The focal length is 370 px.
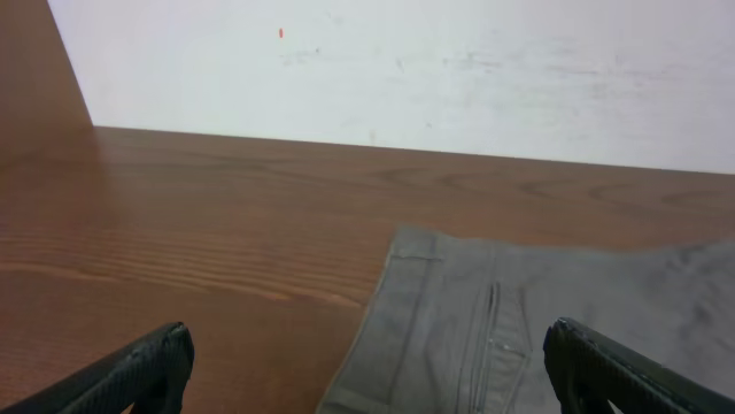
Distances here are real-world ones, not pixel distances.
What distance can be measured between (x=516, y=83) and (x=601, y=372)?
1.706 feet

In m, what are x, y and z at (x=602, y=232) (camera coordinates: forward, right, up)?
(0.432, 0.271, -0.029)

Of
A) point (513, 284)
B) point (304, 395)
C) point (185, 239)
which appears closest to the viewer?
point (304, 395)

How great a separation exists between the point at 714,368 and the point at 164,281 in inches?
18.25

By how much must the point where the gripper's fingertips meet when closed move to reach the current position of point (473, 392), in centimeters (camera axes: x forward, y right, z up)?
(16.7, 7.4, -9.7)

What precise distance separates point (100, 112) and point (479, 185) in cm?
62.3

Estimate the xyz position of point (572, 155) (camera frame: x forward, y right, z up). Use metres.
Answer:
(0.568, 0.309, 0.079)

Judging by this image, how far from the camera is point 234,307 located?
32.0 cm

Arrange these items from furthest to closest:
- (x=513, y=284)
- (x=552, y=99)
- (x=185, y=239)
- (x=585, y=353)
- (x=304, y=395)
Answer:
(x=552, y=99) → (x=185, y=239) → (x=513, y=284) → (x=304, y=395) → (x=585, y=353)

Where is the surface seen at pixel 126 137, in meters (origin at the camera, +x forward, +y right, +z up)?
(0.618, -0.407, 0.117)

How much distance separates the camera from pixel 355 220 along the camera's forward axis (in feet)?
1.428

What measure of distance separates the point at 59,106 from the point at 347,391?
64.9 centimetres

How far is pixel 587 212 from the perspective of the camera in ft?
1.530

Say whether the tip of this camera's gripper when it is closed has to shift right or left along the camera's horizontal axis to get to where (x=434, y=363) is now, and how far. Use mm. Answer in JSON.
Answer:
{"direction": "right", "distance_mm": 49}

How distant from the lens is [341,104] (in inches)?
22.19

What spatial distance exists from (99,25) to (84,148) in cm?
18.5

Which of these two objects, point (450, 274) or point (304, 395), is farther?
point (450, 274)

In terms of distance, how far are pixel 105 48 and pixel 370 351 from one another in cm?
60.1

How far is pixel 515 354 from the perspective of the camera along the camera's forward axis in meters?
0.289

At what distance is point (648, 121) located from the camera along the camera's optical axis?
1.737 ft

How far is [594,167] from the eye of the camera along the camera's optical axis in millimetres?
574

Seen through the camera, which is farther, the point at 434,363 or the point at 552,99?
the point at 552,99

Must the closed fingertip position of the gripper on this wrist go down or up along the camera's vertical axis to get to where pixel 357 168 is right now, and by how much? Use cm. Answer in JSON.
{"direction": "up", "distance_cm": 9.1}

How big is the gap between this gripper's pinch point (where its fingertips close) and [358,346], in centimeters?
21.0

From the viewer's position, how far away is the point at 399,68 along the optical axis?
1.732 ft

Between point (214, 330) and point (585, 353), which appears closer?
point (585, 353)

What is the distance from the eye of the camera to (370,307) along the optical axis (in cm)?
32.6
